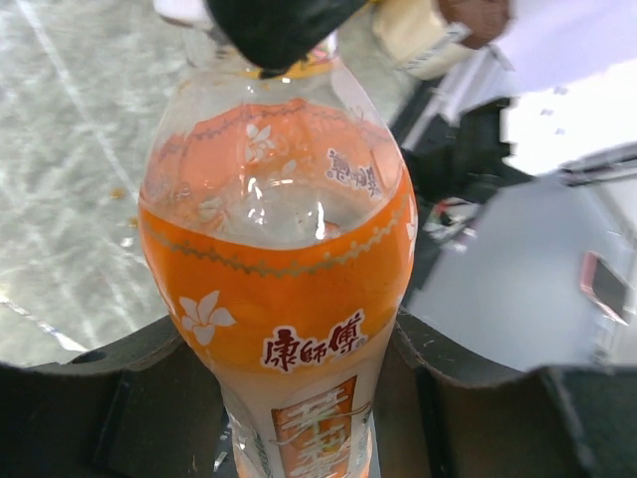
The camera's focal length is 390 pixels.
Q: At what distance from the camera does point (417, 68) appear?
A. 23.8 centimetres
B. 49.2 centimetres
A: B
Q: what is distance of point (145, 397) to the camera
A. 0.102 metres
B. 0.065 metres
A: B
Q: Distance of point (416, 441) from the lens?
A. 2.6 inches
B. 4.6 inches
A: A
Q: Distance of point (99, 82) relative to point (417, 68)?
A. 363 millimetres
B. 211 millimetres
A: A
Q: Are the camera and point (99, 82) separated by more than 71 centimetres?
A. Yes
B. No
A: B
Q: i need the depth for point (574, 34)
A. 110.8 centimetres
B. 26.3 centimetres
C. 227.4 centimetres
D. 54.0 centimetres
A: D
